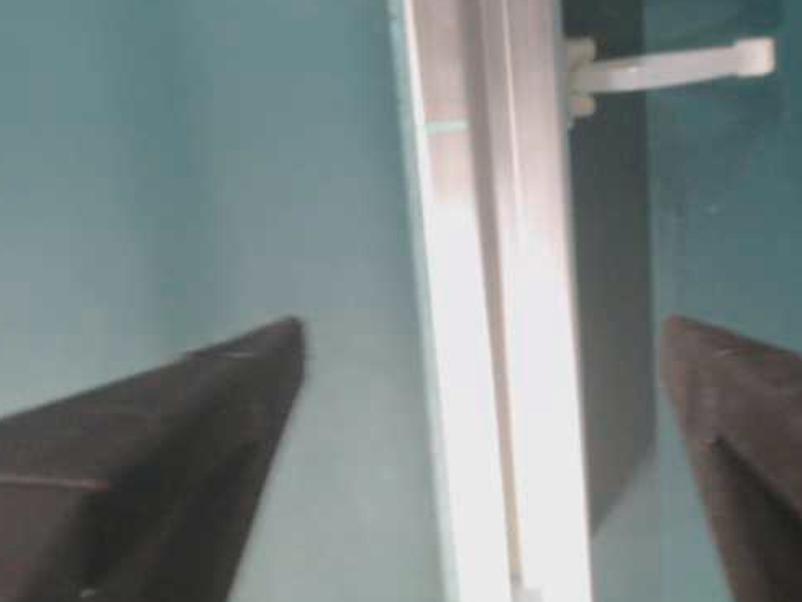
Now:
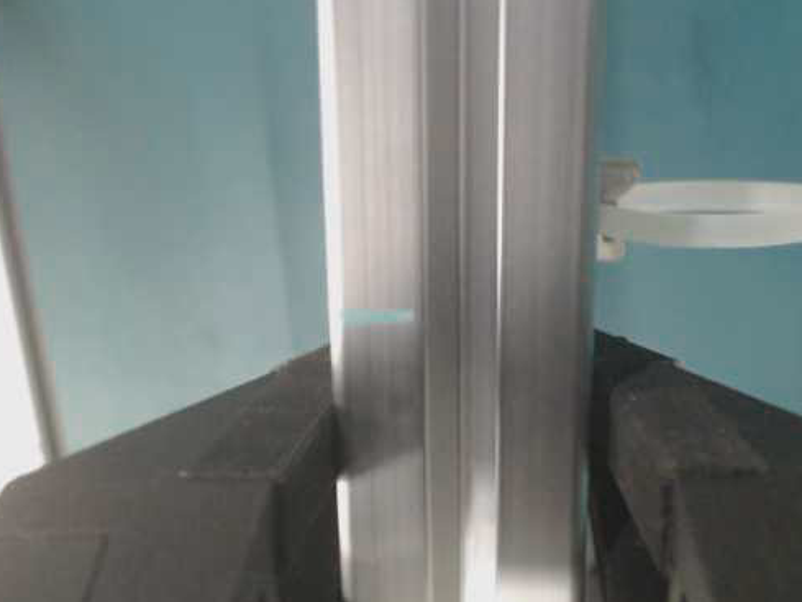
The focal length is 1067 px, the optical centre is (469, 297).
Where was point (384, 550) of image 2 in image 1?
out of view
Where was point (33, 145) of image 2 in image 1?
out of view
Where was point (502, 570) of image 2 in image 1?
out of view
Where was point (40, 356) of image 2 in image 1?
out of view
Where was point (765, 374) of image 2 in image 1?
out of view
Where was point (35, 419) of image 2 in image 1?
out of view
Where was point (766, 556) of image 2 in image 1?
on the gripper
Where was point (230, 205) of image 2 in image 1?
out of view
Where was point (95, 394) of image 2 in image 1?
out of view
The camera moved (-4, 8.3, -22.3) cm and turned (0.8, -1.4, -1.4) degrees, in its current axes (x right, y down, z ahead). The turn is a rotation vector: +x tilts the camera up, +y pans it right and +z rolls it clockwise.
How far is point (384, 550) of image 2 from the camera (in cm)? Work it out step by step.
In image 1: out of view, so can't triangulate
Estimated depth ≈ 12.0 cm
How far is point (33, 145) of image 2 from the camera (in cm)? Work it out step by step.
In image 1: out of view, so can't triangulate
Estimated depth ≈ 50.2 cm
